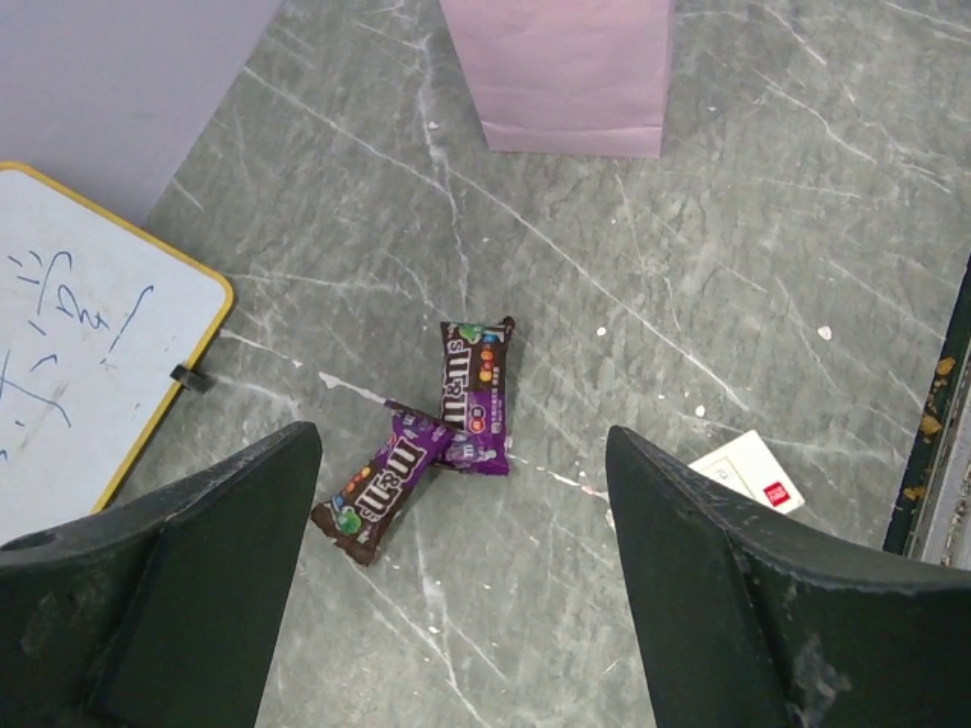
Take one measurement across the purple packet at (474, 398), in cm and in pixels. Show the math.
Actual size ~ 11.2 cm
Edge pixels: (472, 471), (477, 324)
Size in the image = sqrt((477 - 472)**2 + (471 - 324)**2) = 147 px
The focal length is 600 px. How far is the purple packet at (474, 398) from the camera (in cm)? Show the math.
Depth = focal length * actual size / size in the image = 600 * 11.2 / 147 = 45.7 cm
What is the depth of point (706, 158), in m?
0.491
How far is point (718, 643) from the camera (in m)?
0.077
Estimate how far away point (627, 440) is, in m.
0.129
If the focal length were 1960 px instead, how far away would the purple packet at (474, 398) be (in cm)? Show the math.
Depth = focal length * actual size / size in the image = 1960 * 11.2 / 147 = 149.3 cm
